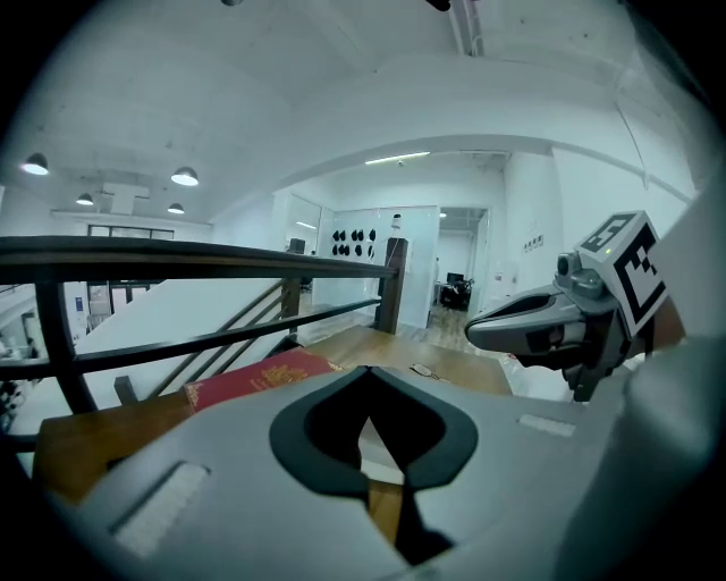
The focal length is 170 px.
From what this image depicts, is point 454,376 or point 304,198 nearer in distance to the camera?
point 454,376

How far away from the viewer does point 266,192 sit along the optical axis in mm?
2518

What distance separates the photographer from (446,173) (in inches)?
109.45

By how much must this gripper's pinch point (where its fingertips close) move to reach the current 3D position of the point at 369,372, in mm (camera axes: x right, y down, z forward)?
(-6, -1, -11)

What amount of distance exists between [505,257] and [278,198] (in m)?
4.025

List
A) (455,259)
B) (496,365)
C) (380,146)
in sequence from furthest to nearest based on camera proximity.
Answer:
(455,259) → (380,146) → (496,365)

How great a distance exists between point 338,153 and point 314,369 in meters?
2.037

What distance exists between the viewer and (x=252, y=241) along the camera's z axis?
298.9cm

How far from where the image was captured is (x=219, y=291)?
4.805 ft

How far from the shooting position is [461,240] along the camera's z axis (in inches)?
177.18

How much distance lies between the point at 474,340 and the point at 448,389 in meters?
0.087

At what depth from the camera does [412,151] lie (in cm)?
132.9

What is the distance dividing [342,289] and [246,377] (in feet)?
11.143

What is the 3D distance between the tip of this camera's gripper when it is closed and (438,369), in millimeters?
451

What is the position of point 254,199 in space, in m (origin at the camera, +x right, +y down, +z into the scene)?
(-2.194, -1.738, 2.801)

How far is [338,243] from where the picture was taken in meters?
4.053

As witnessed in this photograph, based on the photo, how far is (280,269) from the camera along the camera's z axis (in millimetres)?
478

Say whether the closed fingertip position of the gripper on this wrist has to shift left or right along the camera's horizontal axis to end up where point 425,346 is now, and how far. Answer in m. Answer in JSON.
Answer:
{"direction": "right", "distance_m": 0.222}

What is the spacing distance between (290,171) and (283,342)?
2286 millimetres

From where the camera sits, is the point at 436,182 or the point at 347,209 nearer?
the point at 436,182

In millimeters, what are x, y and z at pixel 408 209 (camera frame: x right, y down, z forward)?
(858, -1576, 3225)

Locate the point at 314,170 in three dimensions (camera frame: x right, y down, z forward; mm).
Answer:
(-647, -1469, 1863)

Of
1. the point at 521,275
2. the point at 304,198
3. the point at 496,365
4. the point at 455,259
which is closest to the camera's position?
the point at 496,365

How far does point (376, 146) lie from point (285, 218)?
218.8 cm

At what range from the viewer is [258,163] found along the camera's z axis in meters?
2.350

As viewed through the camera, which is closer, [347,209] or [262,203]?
[262,203]

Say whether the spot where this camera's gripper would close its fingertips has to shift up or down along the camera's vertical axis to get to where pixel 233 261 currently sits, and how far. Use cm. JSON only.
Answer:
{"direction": "up", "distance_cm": 11.6}
